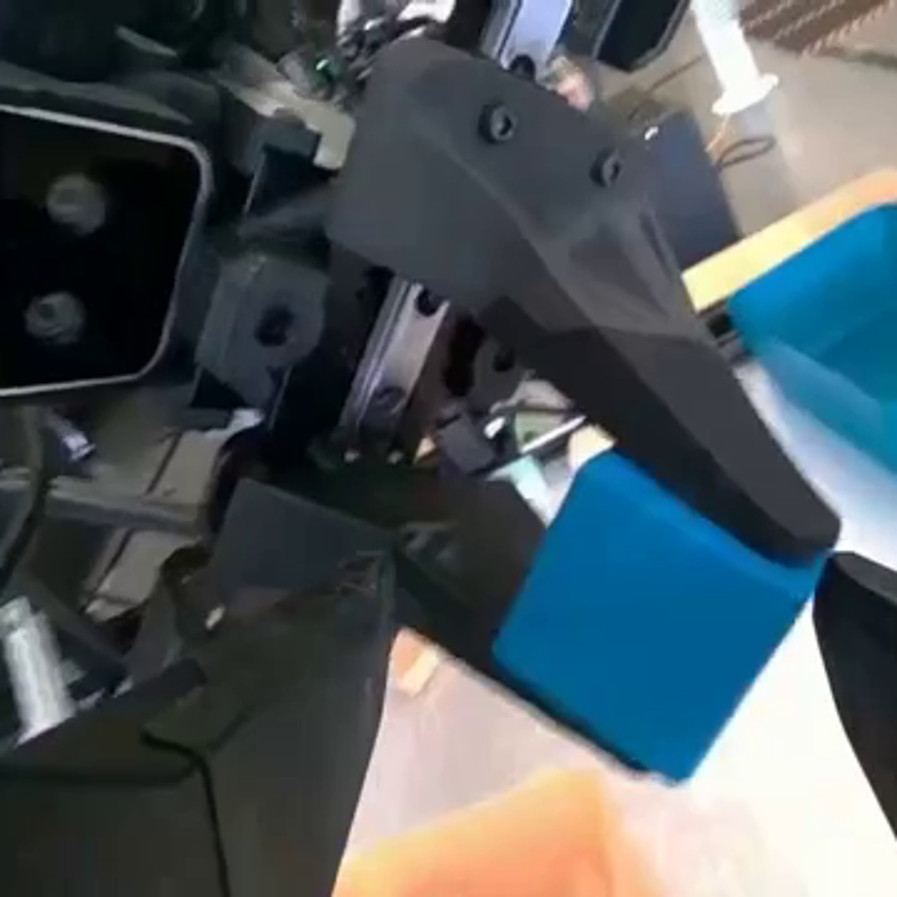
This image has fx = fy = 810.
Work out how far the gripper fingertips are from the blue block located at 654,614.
9 millimeters

